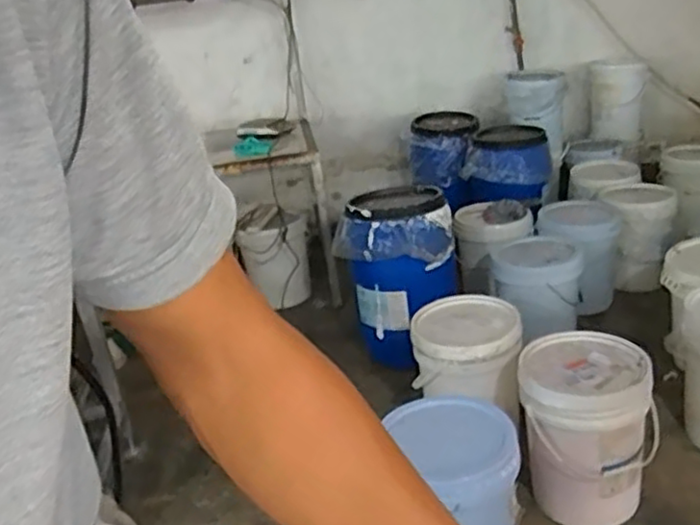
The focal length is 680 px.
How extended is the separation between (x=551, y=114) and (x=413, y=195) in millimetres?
941

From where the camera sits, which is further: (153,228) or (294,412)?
(294,412)

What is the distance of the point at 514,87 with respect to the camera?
2.752 metres

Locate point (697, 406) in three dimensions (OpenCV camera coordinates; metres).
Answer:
(0.826, 0.342, 1.565)

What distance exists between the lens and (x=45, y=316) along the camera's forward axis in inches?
10.69

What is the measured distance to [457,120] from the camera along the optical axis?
9.512 ft

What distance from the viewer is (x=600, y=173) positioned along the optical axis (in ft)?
8.230

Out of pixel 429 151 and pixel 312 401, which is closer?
pixel 312 401

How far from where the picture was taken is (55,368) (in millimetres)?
284

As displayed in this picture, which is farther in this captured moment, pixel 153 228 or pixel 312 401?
pixel 312 401

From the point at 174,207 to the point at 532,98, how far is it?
2.562 metres

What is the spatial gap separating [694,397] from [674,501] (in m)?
0.246

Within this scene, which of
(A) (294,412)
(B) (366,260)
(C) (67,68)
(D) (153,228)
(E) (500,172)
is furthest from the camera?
(E) (500,172)

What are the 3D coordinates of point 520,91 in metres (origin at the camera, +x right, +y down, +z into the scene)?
(0.692, -0.692, 2.707)

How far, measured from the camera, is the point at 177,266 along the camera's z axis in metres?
0.315

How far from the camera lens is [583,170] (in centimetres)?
256.5

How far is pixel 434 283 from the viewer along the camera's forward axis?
198.2 cm

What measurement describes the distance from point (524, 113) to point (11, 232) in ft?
8.699

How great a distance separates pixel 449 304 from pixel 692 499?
0.715 m

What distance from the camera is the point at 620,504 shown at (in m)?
1.416

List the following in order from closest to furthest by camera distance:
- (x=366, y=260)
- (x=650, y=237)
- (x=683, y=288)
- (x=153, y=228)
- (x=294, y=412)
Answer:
(x=153, y=228) → (x=294, y=412) → (x=683, y=288) → (x=366, y=260) → (x=650, y=237)

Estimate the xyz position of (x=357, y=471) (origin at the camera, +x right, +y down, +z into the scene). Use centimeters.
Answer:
(0.4, 10.6, 34.4)

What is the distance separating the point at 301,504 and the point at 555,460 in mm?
1218
